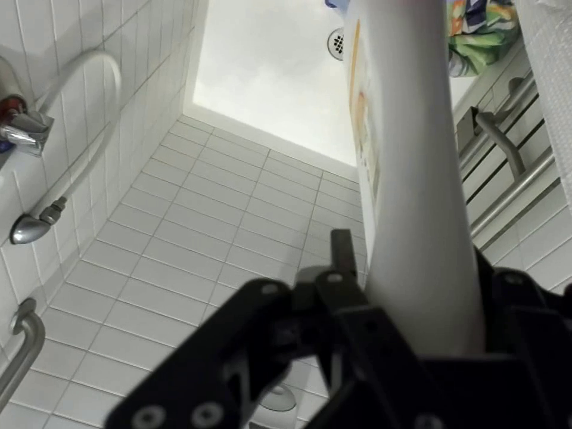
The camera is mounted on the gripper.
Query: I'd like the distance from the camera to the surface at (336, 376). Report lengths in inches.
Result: Approximately 4 inches.
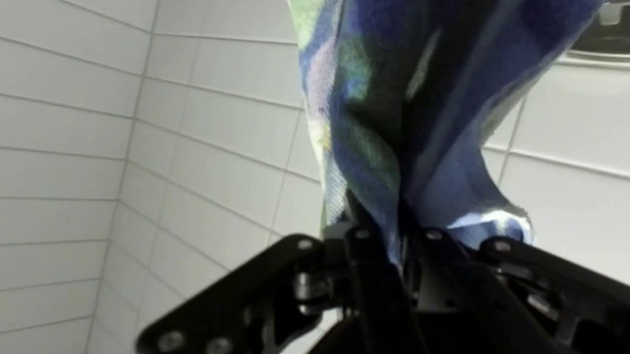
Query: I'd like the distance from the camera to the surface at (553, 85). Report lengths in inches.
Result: Approximately 13 inches.
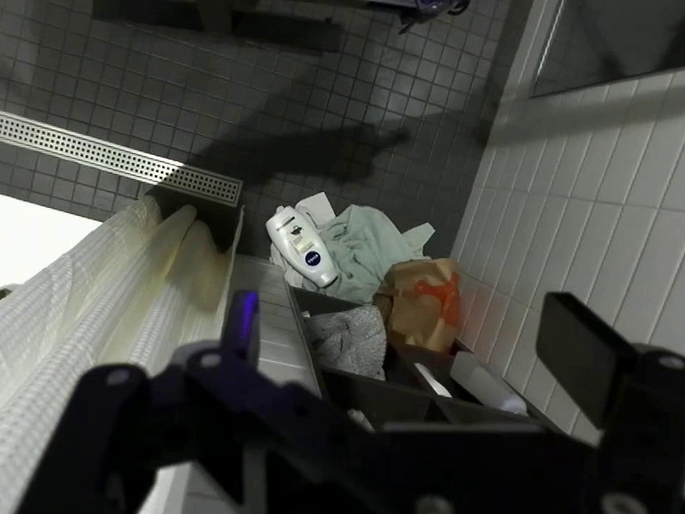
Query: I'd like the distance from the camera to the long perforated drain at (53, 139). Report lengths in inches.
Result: Approximately 50 inches.
